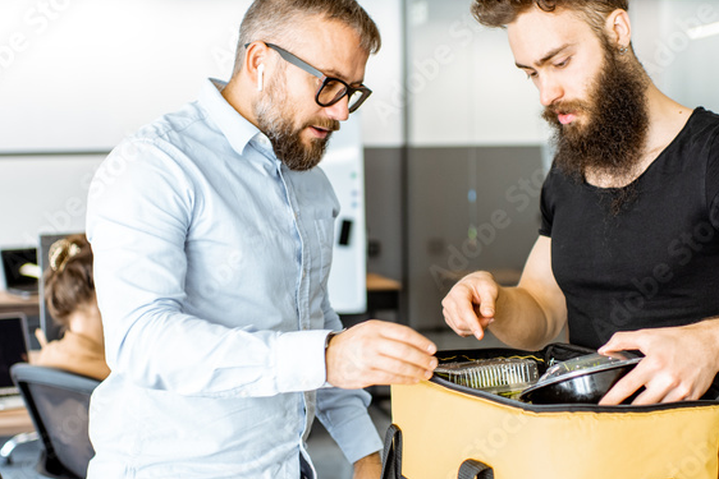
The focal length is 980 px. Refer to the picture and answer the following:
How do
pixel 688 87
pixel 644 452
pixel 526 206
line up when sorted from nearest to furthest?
pixel 644 452, pixel 688 87, pixel 526 206

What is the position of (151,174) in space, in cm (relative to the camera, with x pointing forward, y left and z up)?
(151, 32, 10)

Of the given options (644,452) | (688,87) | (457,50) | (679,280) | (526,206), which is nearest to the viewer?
(644,452)

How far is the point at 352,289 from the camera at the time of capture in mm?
6980

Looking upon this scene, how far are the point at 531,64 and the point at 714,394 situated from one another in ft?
2.33

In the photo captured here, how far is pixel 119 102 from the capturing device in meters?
7.58

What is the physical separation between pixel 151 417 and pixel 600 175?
0.88 metres

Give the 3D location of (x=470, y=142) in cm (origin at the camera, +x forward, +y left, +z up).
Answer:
(613, -69, 61)

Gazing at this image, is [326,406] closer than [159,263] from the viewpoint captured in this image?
No

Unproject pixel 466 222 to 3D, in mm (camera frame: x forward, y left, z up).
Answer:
(6229, -678, 105)

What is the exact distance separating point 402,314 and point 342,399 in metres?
5.40

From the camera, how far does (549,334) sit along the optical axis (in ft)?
6.44

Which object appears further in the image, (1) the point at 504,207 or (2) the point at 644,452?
(1) the point at 504,207

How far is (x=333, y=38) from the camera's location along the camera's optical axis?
1652mm

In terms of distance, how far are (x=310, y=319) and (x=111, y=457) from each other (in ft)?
1.39

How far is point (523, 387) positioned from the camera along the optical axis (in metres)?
1.29

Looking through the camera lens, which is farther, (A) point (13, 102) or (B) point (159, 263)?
(A) point (13, 102)

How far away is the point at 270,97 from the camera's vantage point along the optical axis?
168 cm

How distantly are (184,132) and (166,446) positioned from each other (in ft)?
1.68

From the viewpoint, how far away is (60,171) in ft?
24.5

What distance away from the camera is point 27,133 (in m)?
7.44

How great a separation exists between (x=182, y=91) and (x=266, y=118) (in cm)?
619

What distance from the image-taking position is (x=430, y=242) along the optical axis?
22.5 feet
